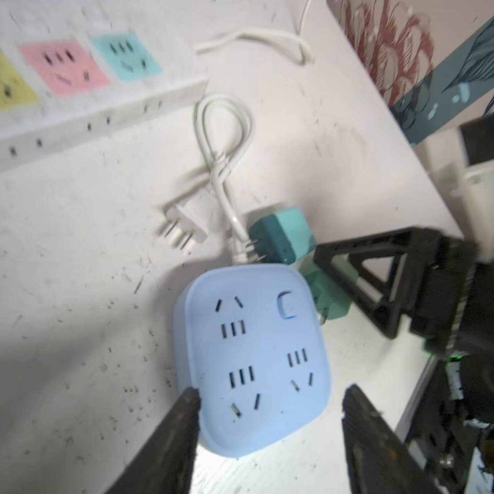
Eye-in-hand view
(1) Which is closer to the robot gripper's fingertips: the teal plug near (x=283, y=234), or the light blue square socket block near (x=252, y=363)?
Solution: the light blue square socket block
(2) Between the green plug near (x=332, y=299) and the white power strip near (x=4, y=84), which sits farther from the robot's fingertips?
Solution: the white power strip
